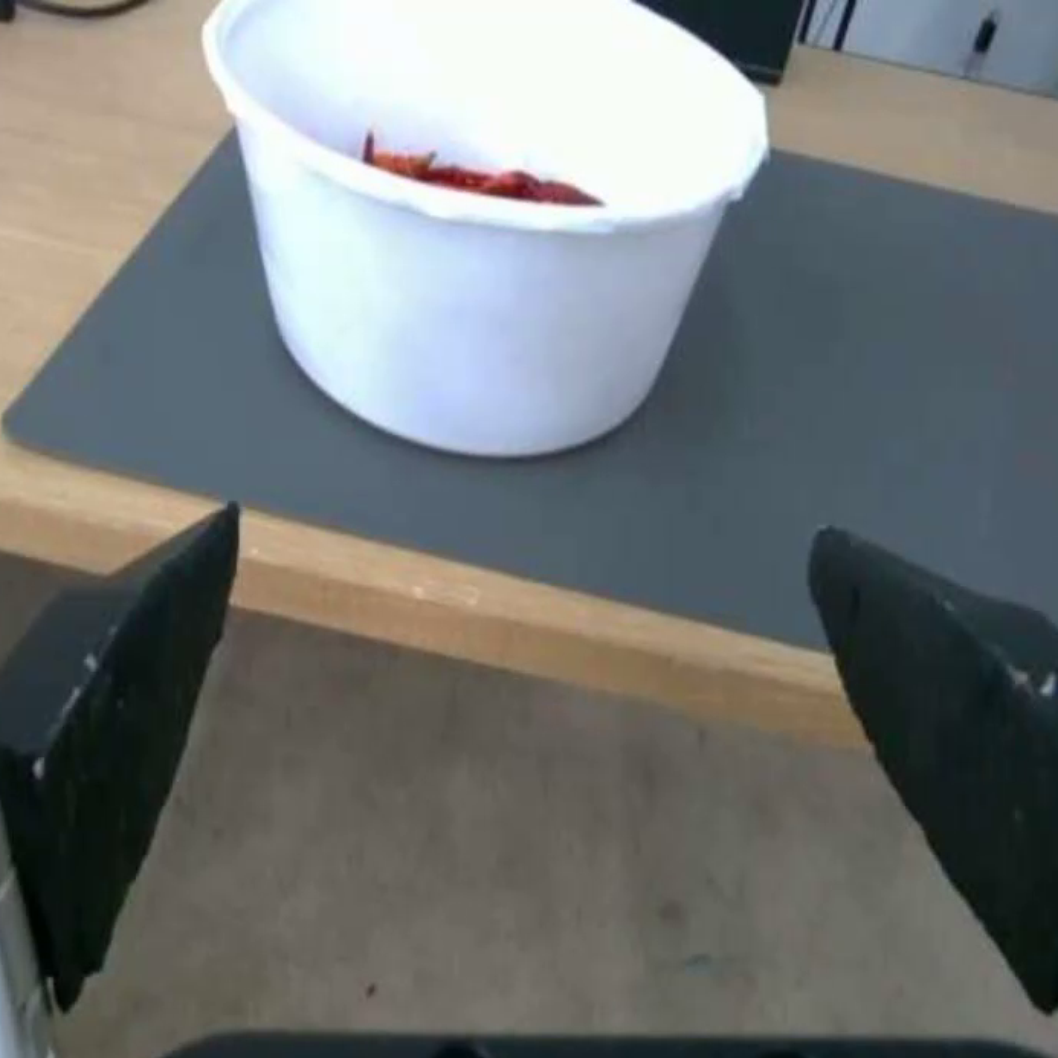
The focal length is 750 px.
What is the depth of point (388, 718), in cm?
124.3
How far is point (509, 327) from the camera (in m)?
0.273
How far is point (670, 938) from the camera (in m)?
1.056
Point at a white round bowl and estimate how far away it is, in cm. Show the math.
Pixel: (483, 325)
Endpoints: (257, 227), (716, 227)
Span in pixels = 716 − 257 = 459 px
True span ≈ 18.2 cm
Distance = focal length × true span / span in pixels = 750 × 18.2 / 459 = 29.7 cm
